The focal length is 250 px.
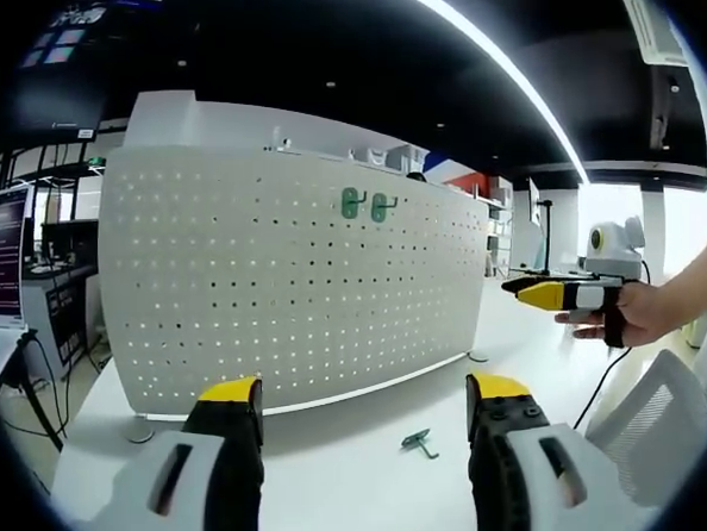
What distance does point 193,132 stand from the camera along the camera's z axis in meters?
2.029

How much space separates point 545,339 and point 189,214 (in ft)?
2.969

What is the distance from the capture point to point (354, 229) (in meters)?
0.355

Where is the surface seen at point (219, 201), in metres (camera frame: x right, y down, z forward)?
(-0.159, -0.075, 0.262)

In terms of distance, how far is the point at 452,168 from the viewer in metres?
4.047

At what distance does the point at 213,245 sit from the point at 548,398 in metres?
0.599

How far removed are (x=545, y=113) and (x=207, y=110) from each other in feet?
12.311

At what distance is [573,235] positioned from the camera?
11.976 ft

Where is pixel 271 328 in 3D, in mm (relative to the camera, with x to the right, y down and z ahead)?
(-108, 83, 314)

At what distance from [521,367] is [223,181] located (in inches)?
26.43

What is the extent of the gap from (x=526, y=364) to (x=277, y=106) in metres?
3.174

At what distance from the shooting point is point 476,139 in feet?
10.405

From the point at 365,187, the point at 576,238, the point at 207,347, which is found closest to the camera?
the point at 207,347

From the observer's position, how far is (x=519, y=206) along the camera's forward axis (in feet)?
14.590

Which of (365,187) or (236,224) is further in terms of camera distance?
(365,187)

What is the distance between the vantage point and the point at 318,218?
32.7 cm

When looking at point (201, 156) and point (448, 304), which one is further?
point (448, 304)

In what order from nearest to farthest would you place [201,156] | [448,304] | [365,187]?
1. [201,156]
2. [365,187]
3. [448,304]

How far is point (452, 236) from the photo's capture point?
18.43 inches

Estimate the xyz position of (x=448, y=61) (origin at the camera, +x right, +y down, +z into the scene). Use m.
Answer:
(0.918, -2.021, 1.746)

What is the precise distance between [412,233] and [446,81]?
106.52 inches

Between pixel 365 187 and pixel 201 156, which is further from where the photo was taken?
pixel 365 187

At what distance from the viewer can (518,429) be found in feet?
0.191
